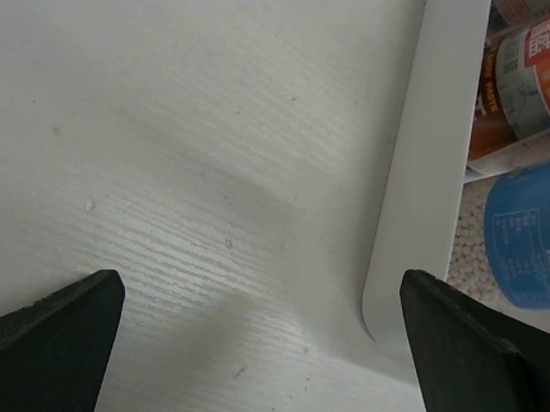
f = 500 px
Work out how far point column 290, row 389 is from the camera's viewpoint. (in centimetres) Maybe 18.0 centimetres.
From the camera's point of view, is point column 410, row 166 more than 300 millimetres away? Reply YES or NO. NO
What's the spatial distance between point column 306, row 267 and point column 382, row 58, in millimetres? 114 millimetres or so.
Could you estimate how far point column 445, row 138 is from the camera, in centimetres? I'd say 20.5 centimetres.
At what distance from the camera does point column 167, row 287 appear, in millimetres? Roughly 163 millimetres from the viewpoint.
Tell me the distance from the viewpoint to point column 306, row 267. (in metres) 0.195 metres, roughly.
